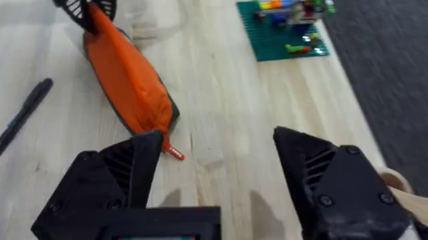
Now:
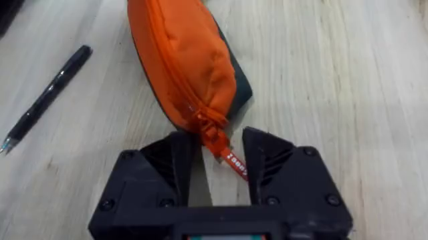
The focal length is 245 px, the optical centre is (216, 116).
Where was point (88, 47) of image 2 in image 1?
[50, 79]
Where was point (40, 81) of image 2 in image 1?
[4, 106]
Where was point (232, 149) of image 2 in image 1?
[172, 144]
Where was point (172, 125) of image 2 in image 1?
[132, 134]
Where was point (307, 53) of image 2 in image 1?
[207, 89]
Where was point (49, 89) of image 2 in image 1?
[22, 113]
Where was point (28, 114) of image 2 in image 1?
[6, 133]
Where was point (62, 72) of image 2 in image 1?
[32, 98]
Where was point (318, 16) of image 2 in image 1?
[212, 67]
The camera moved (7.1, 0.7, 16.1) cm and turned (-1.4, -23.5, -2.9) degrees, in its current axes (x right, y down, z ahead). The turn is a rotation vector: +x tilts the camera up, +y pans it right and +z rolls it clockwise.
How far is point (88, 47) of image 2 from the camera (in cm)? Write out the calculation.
Same point in image 1: (50, 79)
Lens distortion: small
Corrected for the turn = (50, 79) rotated by (1.4, 23.5, 2.9) degrees = (171, 74)
Disparity in x = 171 − 88 = 83 px
Pixels from centre = 171 − 216 = -45 px
Depth = (focal length × move right − pixels from centre × move ahead) / disparity = (245 × 7.1 − (-45) × 16.1) / 83 = (1739.5 − (-724.5)) / 83 = 2464 / 83 = 29.7 cm
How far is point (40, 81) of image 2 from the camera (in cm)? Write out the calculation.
Same point in image 1: (4, 106)
Lens distortion: small
Corrected for the turn = (4, 106) rotated by (1.4, 23.5, 2.9) degrees = (140, 96)
Disparity in x = 140 − 40 = 100 px
Pixels from centre = 140 − 216 = -76 px
Depth = (focal length × move right − pixels from centre × move ahead) / disparity = (245 × 7.1 − (-76) × 16.1) / 100 = (1739.5 − (-1223.6)) / 100 = 2963.1 / 100 = 29.6 cm
